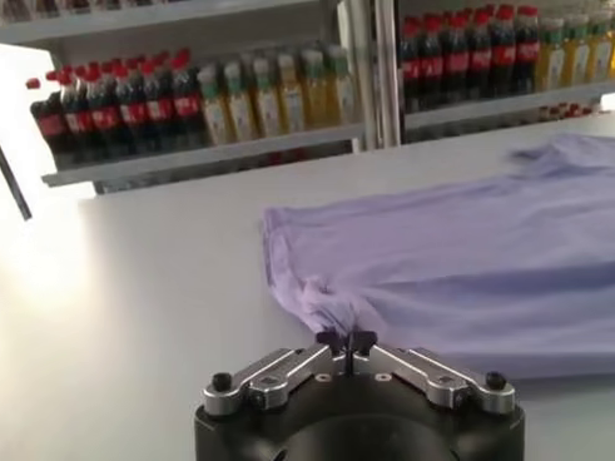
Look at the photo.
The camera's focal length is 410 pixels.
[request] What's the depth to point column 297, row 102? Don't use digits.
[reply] one hundred fourteen centimetres
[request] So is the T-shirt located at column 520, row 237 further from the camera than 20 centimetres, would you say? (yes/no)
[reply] yes
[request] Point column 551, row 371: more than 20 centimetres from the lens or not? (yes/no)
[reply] yes
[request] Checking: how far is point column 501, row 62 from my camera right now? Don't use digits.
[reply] one hundred sixteen centimetres
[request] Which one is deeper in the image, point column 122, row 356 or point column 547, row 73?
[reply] point column 547, row 73
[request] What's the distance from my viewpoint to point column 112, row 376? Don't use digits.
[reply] twenty-nine centimetres
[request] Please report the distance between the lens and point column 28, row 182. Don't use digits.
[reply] one hundred seventy-six centimetres
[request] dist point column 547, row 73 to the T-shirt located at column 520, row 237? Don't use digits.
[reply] one hundred eight centimetres
